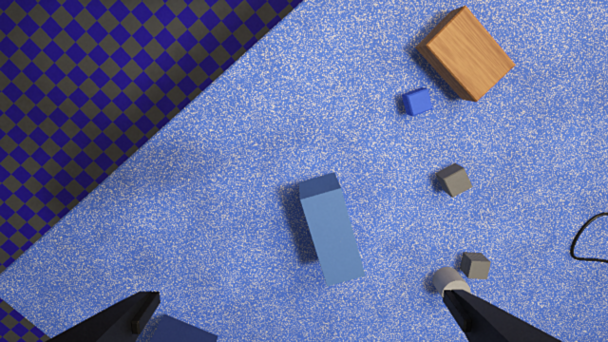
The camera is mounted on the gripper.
How far into the scene is the cube at (x=475, y=265), counting from the camera? No need to be exact. Spell it out.
forty-one centimetres
Can you tell if the cylinder at (x=448, y=280) is more than 89 centimetres away from the camera?
no
Estimate the camera's range to the block at (x=454, y=180). No need to be exact. Spell it out.
thirty-nine centimetres
Determine the distance from the block at (x=454, y=180) to the cube at (x=475, y=265). No need to be exact. Spell it out.
eleven centimetres
Farther one, point (x=314, y=224) or point (x=525, y=184)?
point (x=525, y=184)
